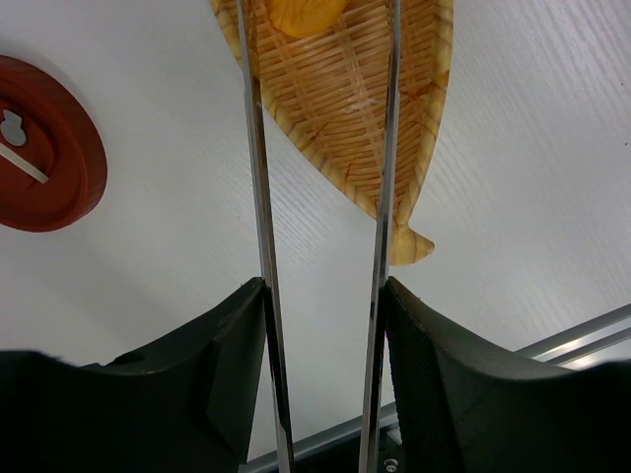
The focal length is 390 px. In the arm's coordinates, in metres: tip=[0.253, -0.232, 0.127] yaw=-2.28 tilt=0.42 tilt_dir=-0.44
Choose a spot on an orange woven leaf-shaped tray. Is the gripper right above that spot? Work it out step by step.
Orange woven leaf-shaped tray: pixel (322, 81)
Spot straight below the gripper: (345, 189)
Offset right in the picture: about -0.011 m
Offset up in the picture: about 0.067 m
Picture right, in the arm's axes = (cos(yaw), sin(yaw)) = (cos(-2.28), sin(-2.28)) = (-0.651, -0.759)
Picture up, in the arm's axes = (-sin(yaw), cos(yaw)) = (0.759, -0.651)
Move = offset right * picture right + offset up * picture up = -0.011 * (-0.651, -0.759) + 0.067 * (0.759, -0.651) = (0.058, -0.035) m
New position = tip + move = (0.253, -0.232) + (0.058, -0.035) = (0.311, -0.267) m
Distance to move = sqrt(0.058^2 + (-0.035)^2) = 0.068 m
Lined up (within 0.02 m)? 0.068 >= 0.02, so no
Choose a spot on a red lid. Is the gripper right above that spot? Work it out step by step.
Red lid: pixel (46, 128)
Spot straight below the gripper: (345, 189)
Offset right in the picture: about -0.186 m
Offset up in the picture: about 0.040 m
Picture right, in the arm's axes = (cos(yaw), sin(yaw)) = (cos(-2.28), sin(-2.28)) = (-0.651, -0.759)
Picture up, in the arm's axes = (-sin(yaw), cos(yaw)) = (0.759, -0.651)
Move = offset right * picture right + offset up * picture up = -0.186 * (-0.651, -0.759) + 0.040 * (0.759, -0.651) = (0.151, 0.115) m
New position = tip + move = (0.253, -0.232) + (0.151, 0.115) = (0.404, -0.117) m
Distance to move = sqrt(0.151^2 + 0.115^2) = 0.190 m
Lined up (within 0.02 m)? 0.190 >= 0.02, so no
